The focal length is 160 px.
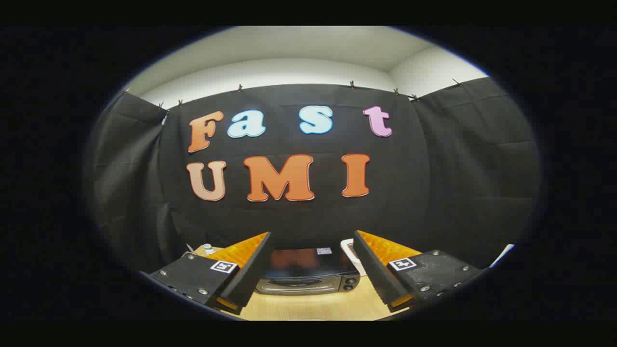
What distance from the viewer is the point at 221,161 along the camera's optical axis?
885mm

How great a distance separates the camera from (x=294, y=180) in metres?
0.918

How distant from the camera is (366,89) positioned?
37.67 inches

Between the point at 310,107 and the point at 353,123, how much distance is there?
305mm

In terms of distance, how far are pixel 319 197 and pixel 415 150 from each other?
81.4 centimetres

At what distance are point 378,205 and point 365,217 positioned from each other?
12.7 cm

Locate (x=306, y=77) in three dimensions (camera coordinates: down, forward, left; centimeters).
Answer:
(-132.9, 142.4, 6.7)

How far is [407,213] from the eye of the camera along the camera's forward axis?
0.968m

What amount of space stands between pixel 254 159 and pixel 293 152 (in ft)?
0.798

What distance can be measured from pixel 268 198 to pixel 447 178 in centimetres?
123.0

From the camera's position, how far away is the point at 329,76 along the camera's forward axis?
145.8cm

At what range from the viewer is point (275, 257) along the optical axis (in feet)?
1.785

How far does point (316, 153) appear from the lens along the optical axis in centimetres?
92.4

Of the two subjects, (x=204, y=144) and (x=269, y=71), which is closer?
(x=204, y=144)

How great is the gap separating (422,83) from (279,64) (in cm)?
182.7

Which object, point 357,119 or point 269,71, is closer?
point 357,119

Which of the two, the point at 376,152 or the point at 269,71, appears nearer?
the point at 376,152

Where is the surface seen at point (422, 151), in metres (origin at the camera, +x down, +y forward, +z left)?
(-0.250, 0.976, -0.841)

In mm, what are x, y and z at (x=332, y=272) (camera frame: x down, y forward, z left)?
(345, 428, -66)

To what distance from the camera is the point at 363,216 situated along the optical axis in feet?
3.119

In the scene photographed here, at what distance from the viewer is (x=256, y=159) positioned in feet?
2.959
